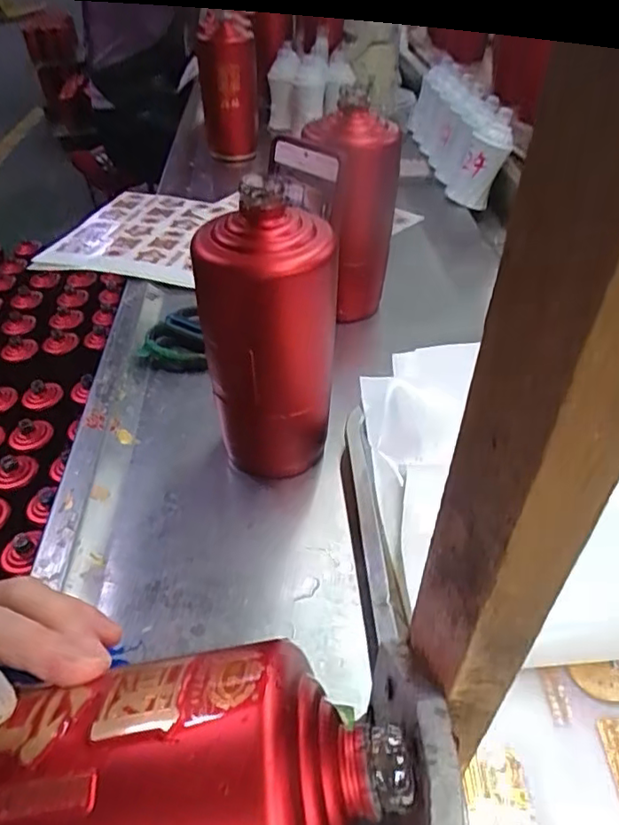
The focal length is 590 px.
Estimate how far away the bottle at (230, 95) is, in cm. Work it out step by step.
Opposite edges: (222, 10), (234, 162)
Physical size ≈ 22.2 cm
Size in the image = sqrt((234 - 222)^2 + (162 - 10)^2) = 152 px
Depth = focal length * physical size / size in the image = 590 * 22.2 / 152 = 86.2 cm
